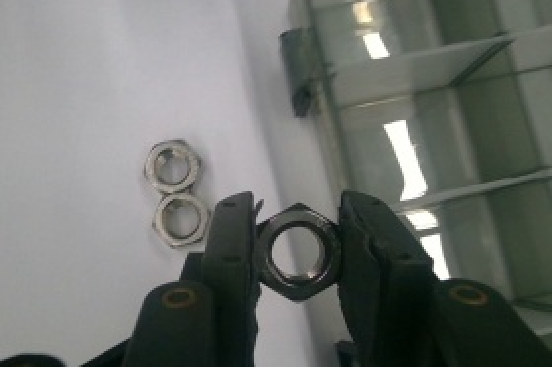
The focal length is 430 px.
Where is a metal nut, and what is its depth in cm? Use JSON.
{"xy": [174, 148], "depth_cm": 17.2}
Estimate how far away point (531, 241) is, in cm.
16.3
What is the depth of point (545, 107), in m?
0.187
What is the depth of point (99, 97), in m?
0.185
